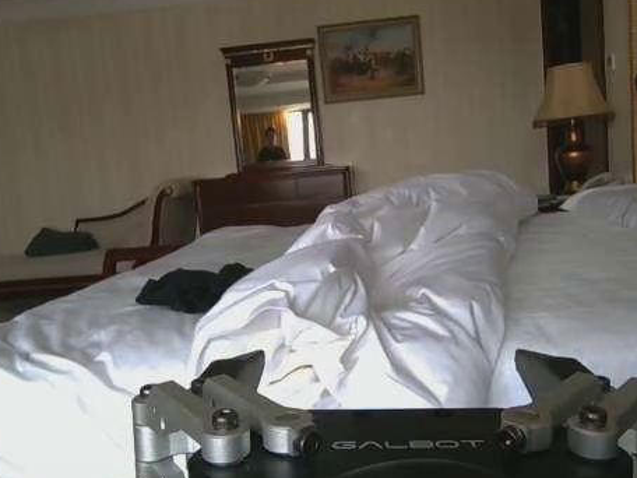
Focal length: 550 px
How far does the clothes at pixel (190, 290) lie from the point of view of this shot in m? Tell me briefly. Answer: 1.15 m or so.
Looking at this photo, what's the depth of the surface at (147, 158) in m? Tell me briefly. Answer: Depth: 4.64 m.
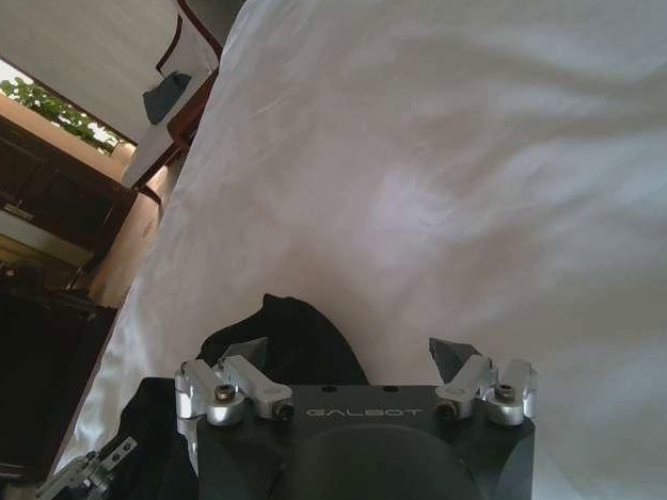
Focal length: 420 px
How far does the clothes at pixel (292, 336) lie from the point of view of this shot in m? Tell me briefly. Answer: 0.31 m or so.
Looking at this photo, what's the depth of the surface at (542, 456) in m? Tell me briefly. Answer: Depth: 0.16 m.
